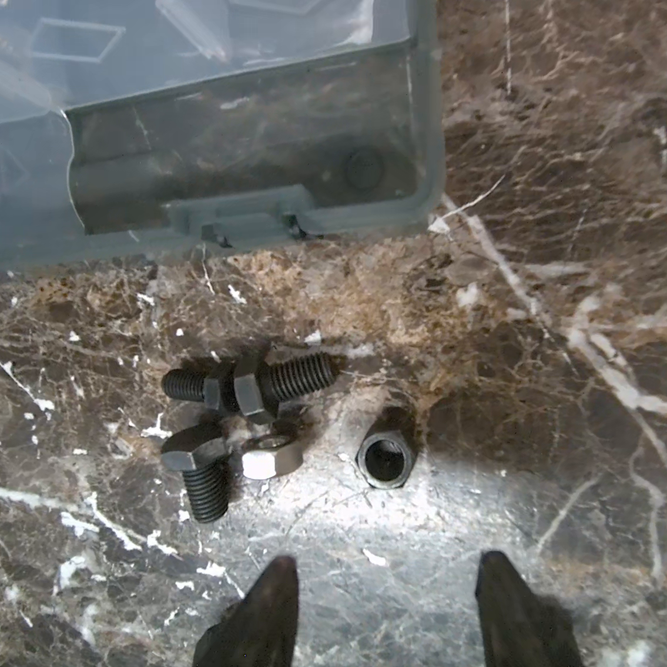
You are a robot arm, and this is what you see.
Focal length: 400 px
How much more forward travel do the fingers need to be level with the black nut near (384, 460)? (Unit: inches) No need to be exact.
2 in more.
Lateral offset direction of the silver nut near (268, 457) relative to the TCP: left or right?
Confirmed: left.
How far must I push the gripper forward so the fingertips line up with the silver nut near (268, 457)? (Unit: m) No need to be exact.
0.05 m more.
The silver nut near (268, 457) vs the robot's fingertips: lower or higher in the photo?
The silver nut near (268, 457) is higher in the photo.
